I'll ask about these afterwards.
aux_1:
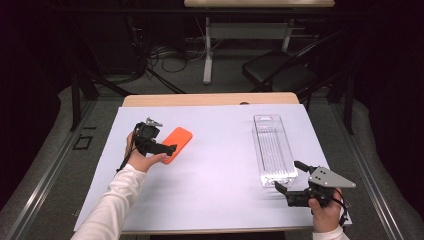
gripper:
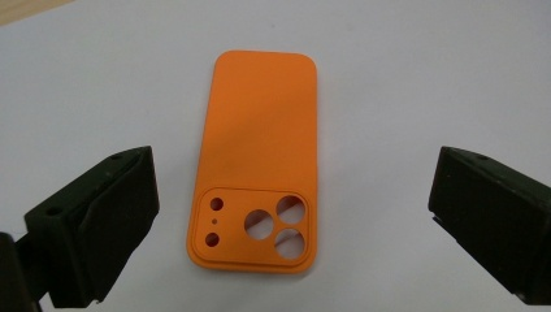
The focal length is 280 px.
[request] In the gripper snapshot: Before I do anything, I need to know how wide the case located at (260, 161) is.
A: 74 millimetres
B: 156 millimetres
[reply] A
